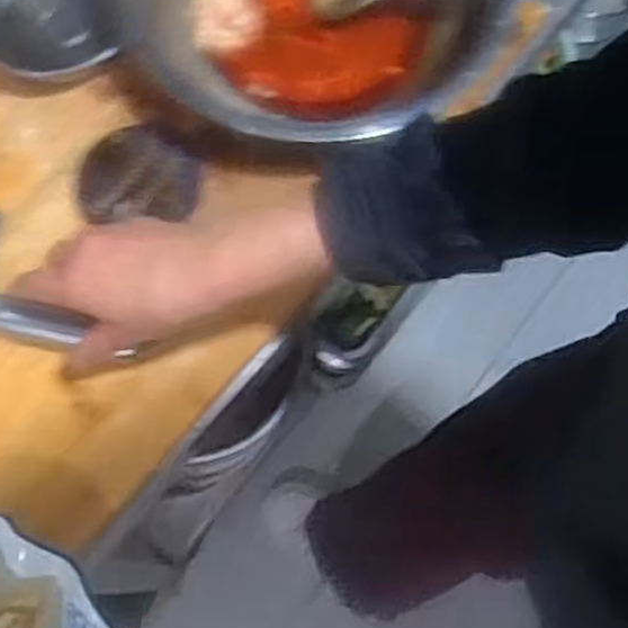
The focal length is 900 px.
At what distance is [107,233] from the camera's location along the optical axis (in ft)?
1.686

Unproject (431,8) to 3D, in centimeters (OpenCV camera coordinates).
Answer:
(8.8, -23.0, 65.7)

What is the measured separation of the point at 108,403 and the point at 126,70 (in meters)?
0.244

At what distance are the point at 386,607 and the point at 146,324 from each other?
0.831m

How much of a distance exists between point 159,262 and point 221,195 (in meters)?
0.159

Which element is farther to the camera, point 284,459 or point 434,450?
point 284,459

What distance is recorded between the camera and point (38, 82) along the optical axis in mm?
640

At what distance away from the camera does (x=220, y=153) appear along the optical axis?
0.638m

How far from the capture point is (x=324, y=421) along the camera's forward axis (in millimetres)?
1435

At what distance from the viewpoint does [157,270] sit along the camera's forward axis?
1.582ft

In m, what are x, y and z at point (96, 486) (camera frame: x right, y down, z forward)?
(-0.139, 0.107, 0.581)

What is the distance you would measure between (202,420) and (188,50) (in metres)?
0.275

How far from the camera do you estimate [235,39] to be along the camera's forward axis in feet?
2.187

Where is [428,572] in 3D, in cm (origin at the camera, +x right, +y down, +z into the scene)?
(12.4, 28.3, 107.5)

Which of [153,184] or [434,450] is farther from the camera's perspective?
[434,450]

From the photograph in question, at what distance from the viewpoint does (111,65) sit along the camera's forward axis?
64.2 cm

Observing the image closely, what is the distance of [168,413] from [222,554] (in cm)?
78.8

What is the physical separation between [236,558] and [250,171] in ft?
2.767

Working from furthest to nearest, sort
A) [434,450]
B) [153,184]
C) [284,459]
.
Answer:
1. [284,459]
2. [434,450]
3. [153,184]

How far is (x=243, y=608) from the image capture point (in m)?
1.346

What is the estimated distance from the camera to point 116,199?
62.8 cm

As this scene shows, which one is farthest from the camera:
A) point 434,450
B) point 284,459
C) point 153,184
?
point 284,459
